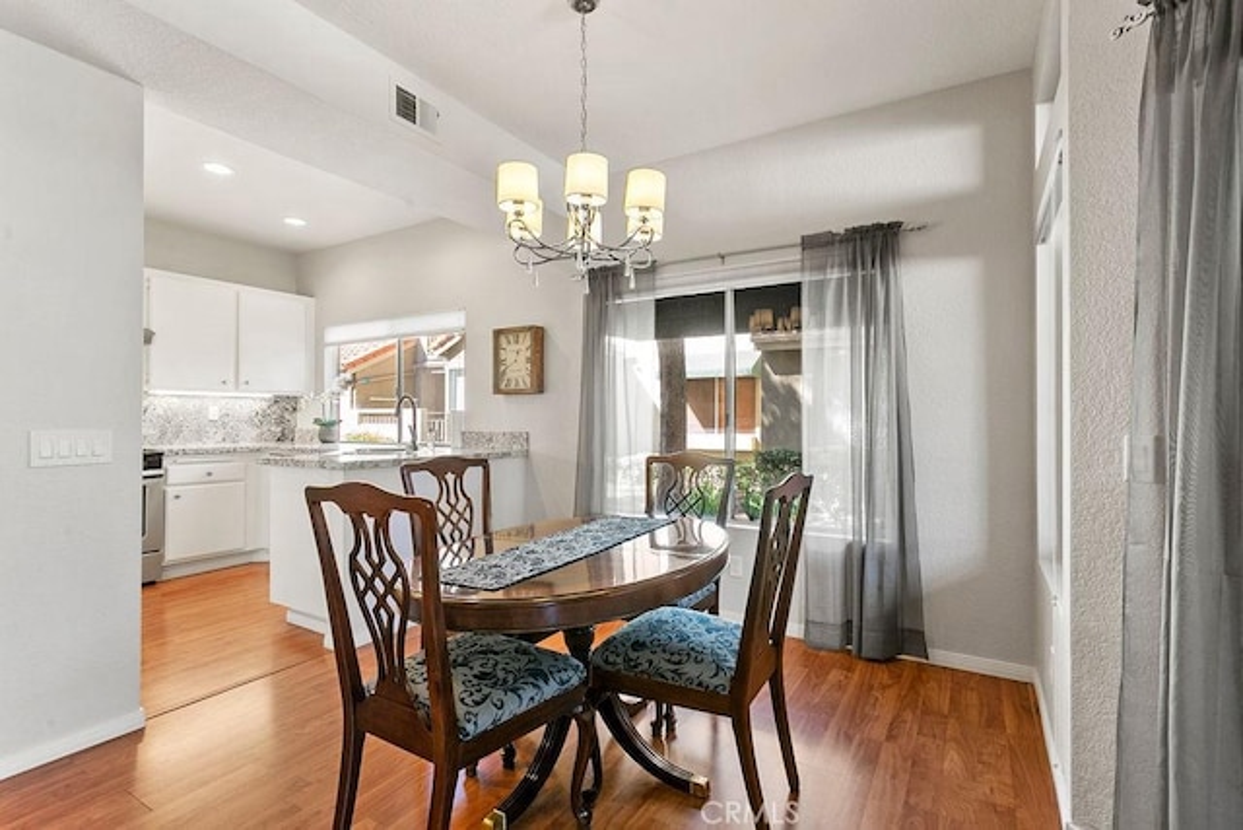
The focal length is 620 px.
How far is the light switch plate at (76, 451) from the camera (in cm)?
216.8
